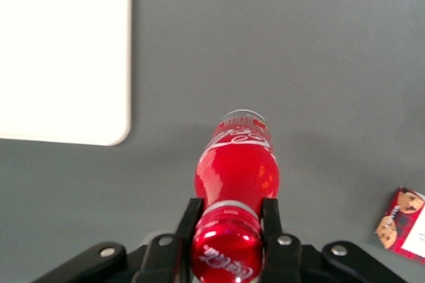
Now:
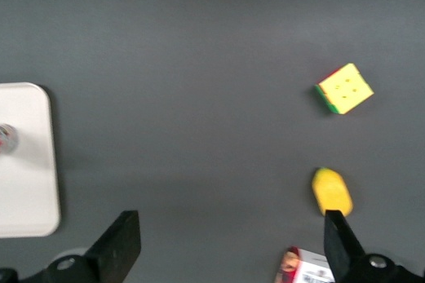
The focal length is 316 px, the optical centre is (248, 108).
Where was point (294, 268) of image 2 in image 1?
[416, 210]
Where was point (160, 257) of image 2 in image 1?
hidden
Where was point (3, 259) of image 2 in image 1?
[56, 170]
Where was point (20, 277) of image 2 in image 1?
[75, 193]
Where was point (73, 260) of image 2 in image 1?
on the gripper
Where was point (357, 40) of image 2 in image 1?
out of view
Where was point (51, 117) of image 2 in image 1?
out of view
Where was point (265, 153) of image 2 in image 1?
[394, 73]
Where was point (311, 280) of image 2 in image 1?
out of view
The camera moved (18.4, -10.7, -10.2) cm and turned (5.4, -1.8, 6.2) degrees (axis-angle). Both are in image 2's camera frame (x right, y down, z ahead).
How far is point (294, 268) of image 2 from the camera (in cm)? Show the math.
Match in image 1: (416, 210)
Lens distortion: small
Without the rotation = (416, 210) rotated by (-5.4, 1.8, -6.2) degrees = (447, 226)
Disparity in x = 447 - 294 = 153 px
Pixels from centre = 447 - 248 = 199 px
Depth = (focal length · move right - pixels from centre · move ahead) / disparity = (316 · 18.4 - 199 · (-10.2)) / 153 = (5814.4 - (-2029.8)) / 153 = 7844.2 / 153 = 51.3 cm
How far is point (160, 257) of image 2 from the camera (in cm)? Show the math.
Match in image 1: hidden, so can't triangulate
Depth ≈ 55.0 cm
